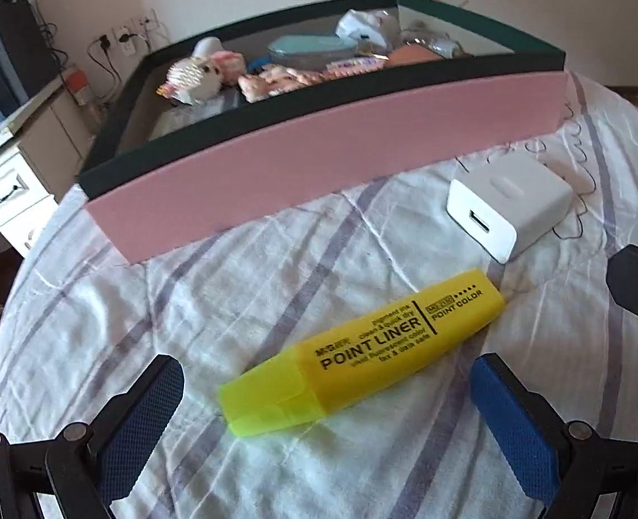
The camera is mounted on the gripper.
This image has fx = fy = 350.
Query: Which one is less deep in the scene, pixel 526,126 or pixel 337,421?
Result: Pixel 337,421
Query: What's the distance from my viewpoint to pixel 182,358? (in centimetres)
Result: 12 cm
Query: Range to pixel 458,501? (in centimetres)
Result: 8 cm
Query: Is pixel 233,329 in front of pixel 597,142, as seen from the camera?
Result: Yes
